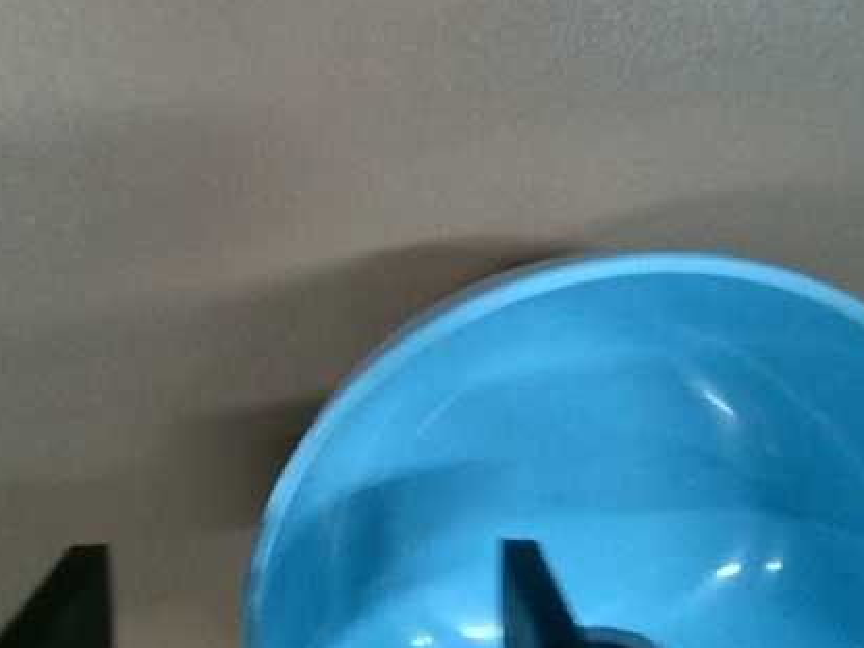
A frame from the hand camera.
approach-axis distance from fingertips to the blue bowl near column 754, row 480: 1.9 centimeters
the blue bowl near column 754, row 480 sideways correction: 10.1 centimeters right
